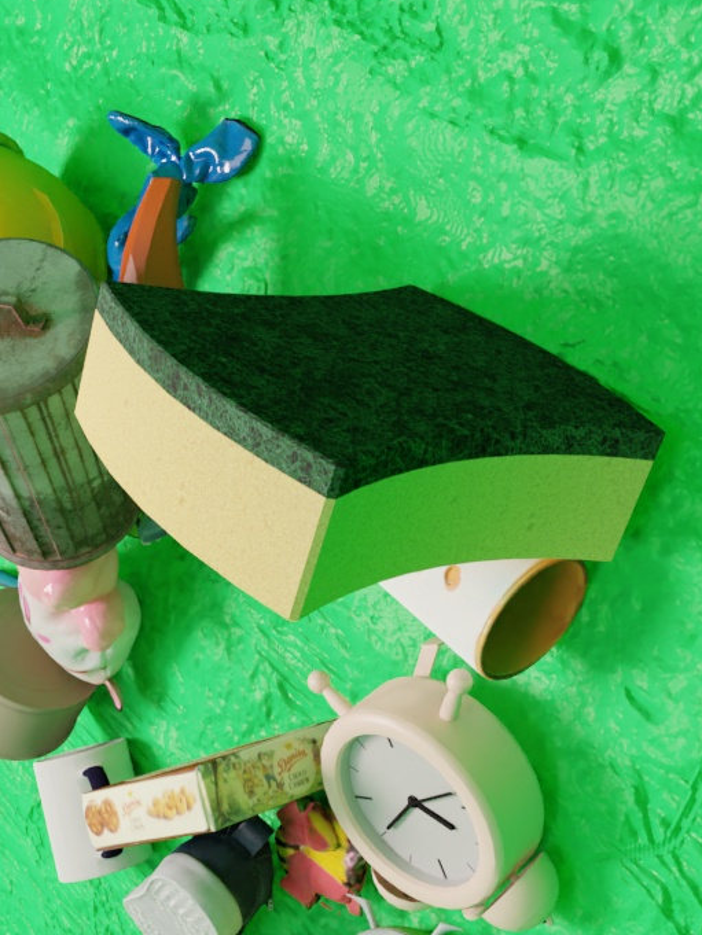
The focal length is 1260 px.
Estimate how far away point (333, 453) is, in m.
0.602
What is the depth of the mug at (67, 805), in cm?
102.0
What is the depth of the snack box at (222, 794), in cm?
83.9
